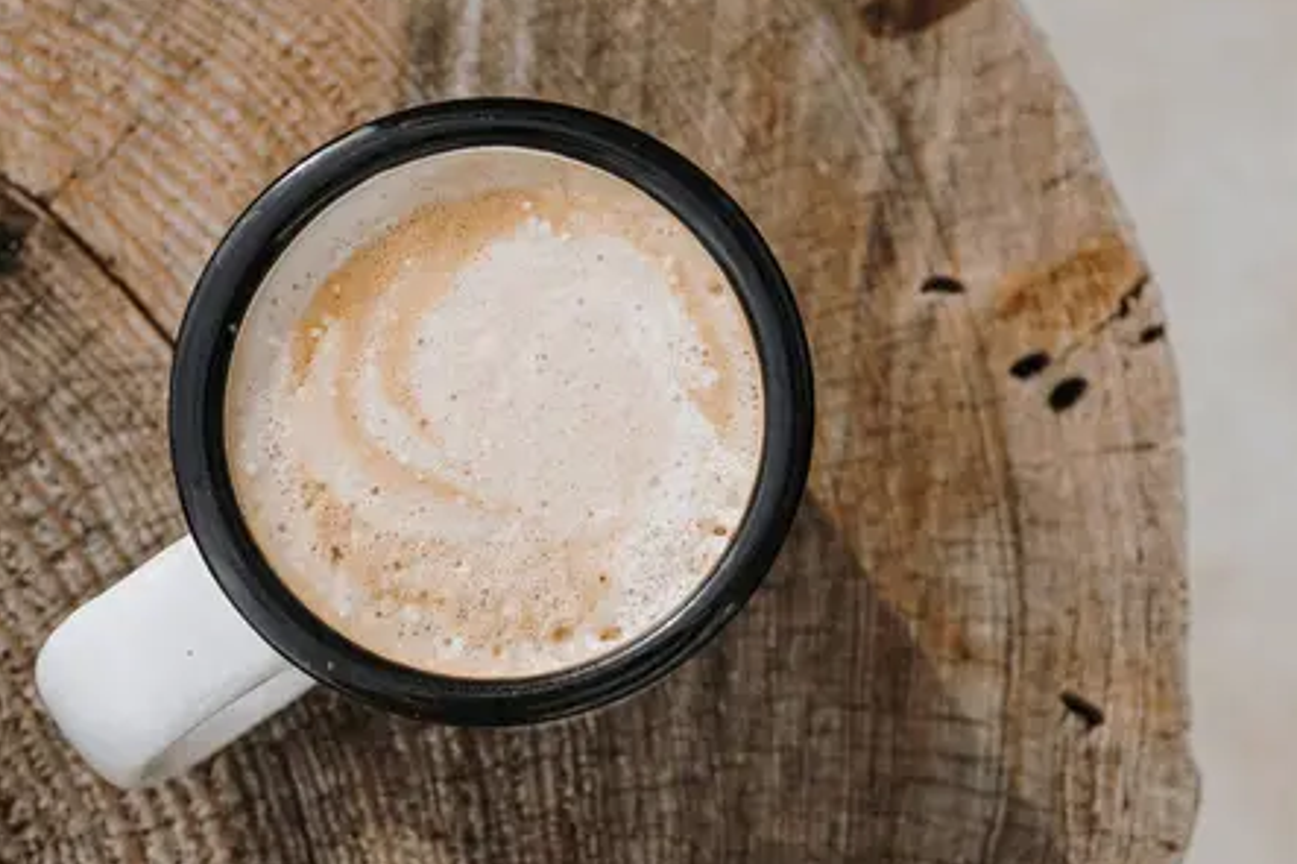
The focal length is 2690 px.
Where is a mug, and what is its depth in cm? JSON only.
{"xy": [241, 610], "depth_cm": 35.9}
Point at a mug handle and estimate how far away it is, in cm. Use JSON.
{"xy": [159, 672], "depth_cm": 36.1}
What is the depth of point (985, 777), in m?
0.408
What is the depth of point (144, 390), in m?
0.399
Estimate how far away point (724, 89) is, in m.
0.399
